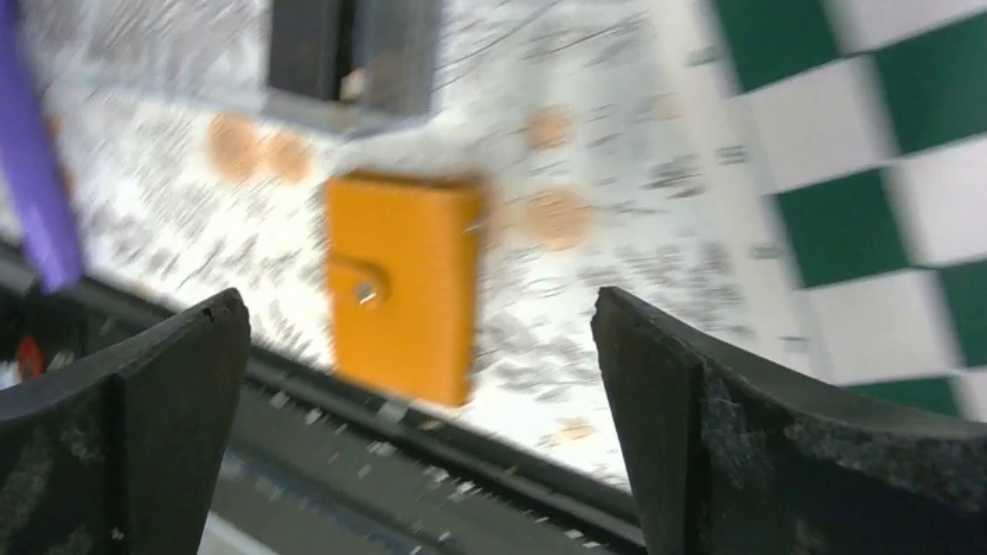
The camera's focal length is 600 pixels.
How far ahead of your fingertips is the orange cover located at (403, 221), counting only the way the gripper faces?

97 millimetres

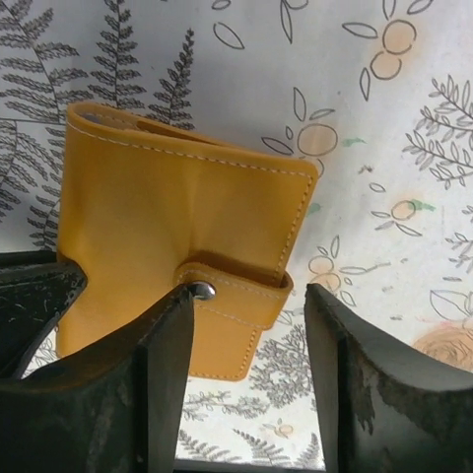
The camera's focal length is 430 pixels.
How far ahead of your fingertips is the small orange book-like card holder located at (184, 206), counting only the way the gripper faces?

10 millimetres

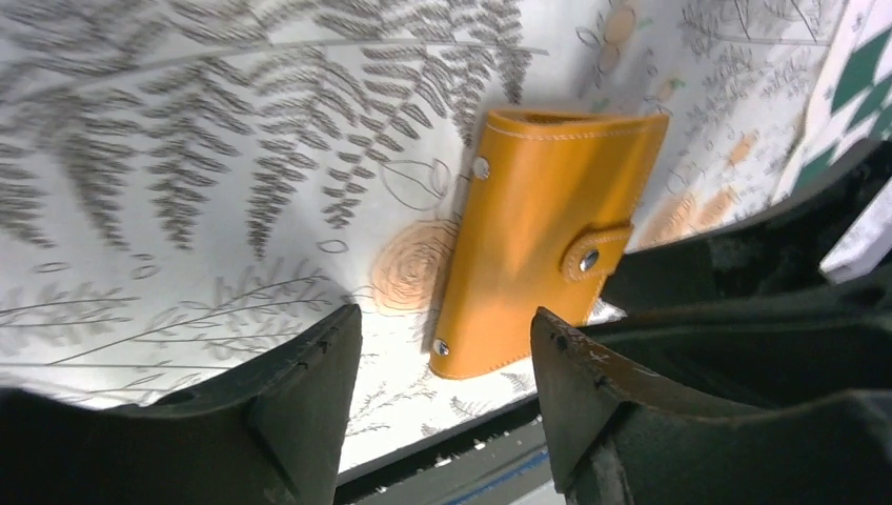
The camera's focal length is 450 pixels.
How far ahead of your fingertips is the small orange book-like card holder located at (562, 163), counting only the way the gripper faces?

26 millimetres

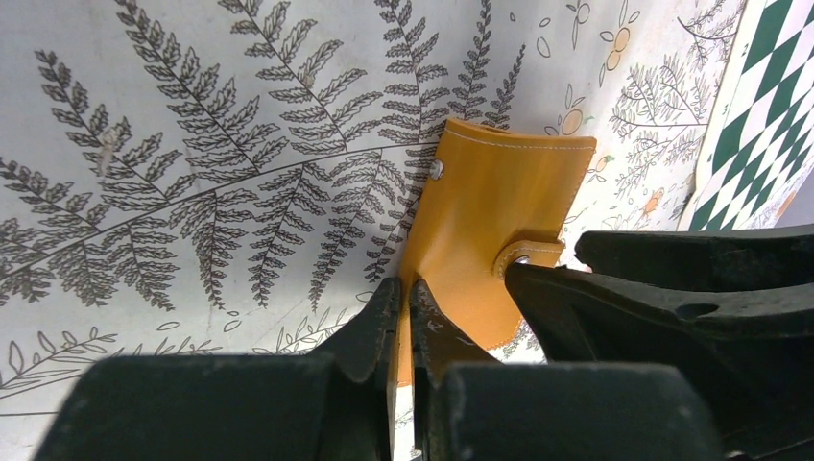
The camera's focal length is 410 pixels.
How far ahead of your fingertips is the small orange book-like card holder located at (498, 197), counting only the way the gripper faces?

19 millimetres

